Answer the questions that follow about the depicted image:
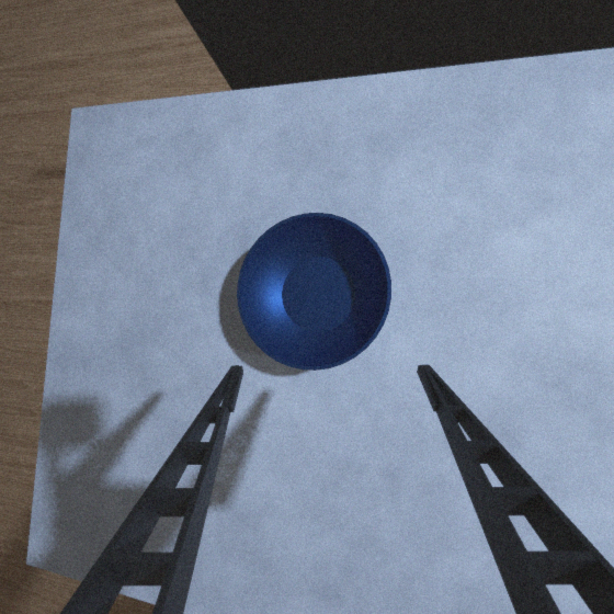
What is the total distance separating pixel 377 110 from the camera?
0.287m

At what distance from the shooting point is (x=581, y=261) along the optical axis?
24.4 cm

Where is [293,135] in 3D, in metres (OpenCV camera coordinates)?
(-0.013, -0.165, 0.304)

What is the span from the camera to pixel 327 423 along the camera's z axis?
0.282 meters

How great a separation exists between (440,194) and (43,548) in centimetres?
54.2

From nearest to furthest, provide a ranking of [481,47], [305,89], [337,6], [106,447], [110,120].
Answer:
[305,89] → [106,447] → [110,120] → [337,6] → [481,47]

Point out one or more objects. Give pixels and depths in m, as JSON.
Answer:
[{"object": "bowl", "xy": [314, 291], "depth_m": 0.287}]

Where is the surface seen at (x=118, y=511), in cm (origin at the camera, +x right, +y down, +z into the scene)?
(-19.3, 21.0, 32.5)

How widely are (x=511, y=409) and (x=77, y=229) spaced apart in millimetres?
465

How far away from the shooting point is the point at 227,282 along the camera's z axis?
31.2 centimetres

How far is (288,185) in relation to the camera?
30.3 cm

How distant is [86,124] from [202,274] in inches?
9.24

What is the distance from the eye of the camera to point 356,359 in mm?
279

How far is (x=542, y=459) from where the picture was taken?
24.3 cm

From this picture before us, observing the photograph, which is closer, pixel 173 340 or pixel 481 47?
pixel 173 340

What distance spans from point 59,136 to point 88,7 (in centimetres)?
53.0

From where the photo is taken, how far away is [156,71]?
46.20 inches

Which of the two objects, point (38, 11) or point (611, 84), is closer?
point (611, 84)
